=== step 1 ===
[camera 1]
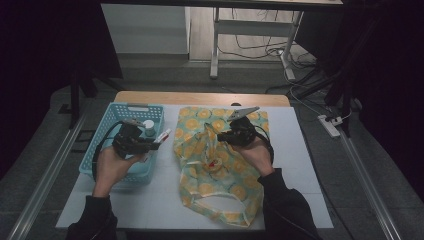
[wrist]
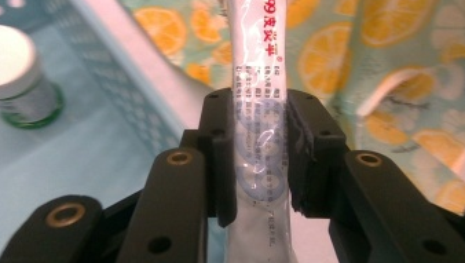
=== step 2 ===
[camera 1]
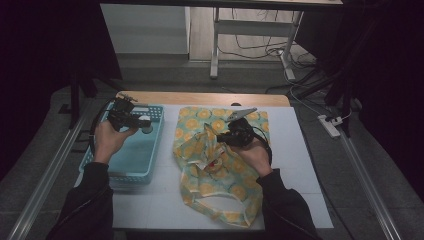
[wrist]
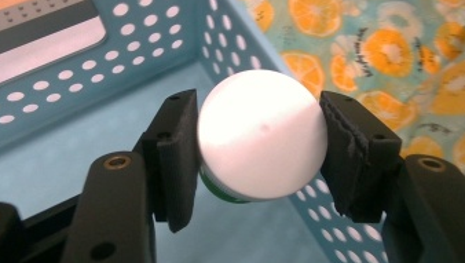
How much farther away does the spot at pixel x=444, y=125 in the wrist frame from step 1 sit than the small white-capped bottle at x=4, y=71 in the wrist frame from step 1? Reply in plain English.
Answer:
The depth of the spot at pixel x=444, y=125 in the wrist frame from step 1 exceeds that of the small white-capped bottle at x=4, y=71 in the wrist frame from step 1 by 9.9 centimetres.
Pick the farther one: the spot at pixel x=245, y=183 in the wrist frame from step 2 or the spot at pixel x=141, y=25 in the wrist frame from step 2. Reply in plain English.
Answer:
Of the spot at pixel x=245, y=183 in the wrist frame from step 2 and the spot at pixel x=141, y=25 in the wrist frame from step 2, the more distant from the viewpoint is the spot at pixel x=141, y=25 in the wrist frame from step 2.
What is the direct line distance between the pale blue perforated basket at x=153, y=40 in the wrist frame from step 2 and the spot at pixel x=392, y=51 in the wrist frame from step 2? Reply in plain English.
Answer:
The pale blue perforated basket at x=153, y=40 in the wrist frame from step 2 and the spot at pixel x=392, y=51 in the wrist frame from step 2 sit about 20.3 centimetres from each other.
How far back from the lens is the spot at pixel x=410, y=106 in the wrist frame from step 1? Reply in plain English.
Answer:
Along the camera's viewing axis, the spot at pixel x=410, y=106 in the wrist frame from step 1 is 26.0 centimetres out.
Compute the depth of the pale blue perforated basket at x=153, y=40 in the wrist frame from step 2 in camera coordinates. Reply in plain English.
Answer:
The photo places the pale blue perforated basket at x=153, y=40 in the wrist frame from step 2 at a depth of 19.9 centimetres.
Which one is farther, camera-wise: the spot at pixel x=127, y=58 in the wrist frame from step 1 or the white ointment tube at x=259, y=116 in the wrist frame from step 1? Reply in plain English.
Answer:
Measured from the camera, the farther of the spot at pixel x=127, y=58 in the wrist frame from step 1 and the white ointment tube at x=259, y=116 in the wrist frame from step 1 is the spot at pixel x=127, y=58 in the wrist frame from step 1.
